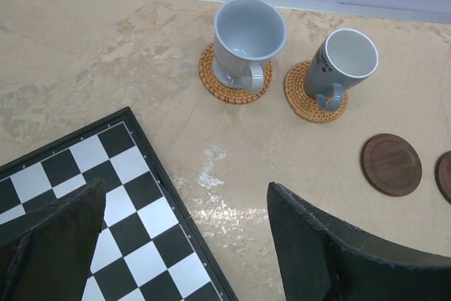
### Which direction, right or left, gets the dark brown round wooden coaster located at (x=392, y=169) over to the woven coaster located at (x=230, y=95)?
Left.

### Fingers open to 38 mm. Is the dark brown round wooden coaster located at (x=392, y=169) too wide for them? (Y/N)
Y.

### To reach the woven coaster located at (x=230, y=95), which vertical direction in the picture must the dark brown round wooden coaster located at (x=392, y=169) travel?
Up.

